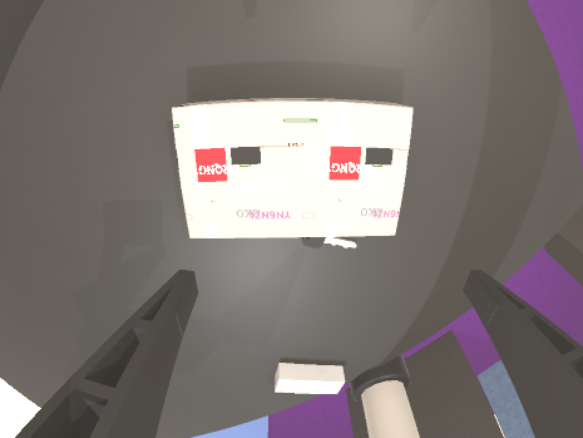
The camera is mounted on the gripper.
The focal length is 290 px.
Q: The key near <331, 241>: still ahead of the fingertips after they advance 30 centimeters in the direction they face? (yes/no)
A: no
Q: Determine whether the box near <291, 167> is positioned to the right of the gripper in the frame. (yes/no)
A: no
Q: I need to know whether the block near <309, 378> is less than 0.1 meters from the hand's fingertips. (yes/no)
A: no
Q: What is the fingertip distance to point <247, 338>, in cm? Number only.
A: 25.5
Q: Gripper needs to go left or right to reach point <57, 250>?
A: left
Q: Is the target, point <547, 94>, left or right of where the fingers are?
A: right
